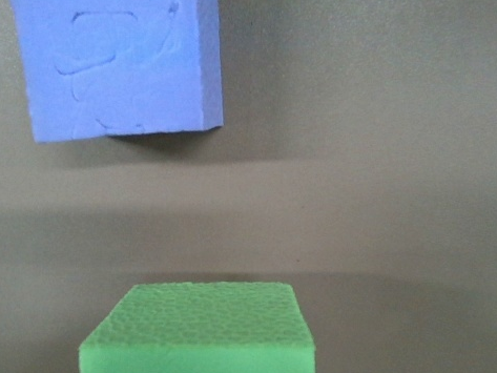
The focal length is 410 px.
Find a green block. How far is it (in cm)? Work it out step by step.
Location: (210, 354)
Edge pixels: (80, 355), (313, 355)
Apparent size = 313 - 80 = 233 px
Real size ≈ 5.8 cm
Distance = focal length * real size / apparent size = 410 * 5.8 / 233 = 10.2 cm
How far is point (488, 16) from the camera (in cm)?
17.3
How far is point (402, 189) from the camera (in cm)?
19.6
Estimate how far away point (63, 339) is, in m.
0.233
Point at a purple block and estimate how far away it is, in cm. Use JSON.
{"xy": [120, 55], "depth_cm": 13.1}
